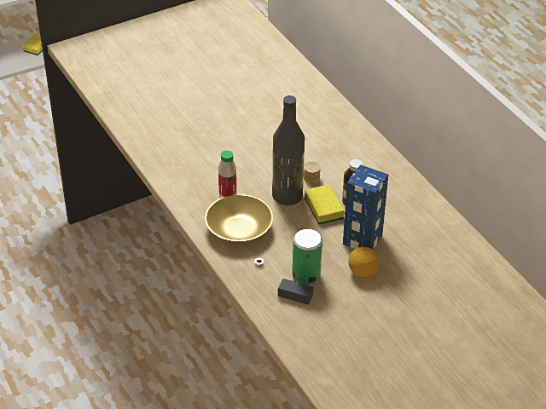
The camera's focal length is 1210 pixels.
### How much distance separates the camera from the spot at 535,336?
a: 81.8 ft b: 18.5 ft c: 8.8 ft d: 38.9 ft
c

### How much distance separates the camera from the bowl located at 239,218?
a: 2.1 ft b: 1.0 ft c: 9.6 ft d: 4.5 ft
c

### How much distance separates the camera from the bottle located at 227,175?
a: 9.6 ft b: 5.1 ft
a

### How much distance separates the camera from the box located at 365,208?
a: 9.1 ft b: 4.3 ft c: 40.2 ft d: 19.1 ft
a

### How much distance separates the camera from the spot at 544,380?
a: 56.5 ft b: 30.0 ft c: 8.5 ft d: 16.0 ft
c

